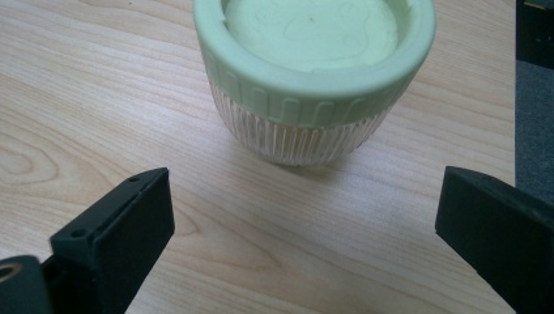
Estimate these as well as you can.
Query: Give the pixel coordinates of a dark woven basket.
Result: I can't find the dark woven basket in this picture.
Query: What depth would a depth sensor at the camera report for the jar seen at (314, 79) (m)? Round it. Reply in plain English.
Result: Its depth is about 0.08 m.
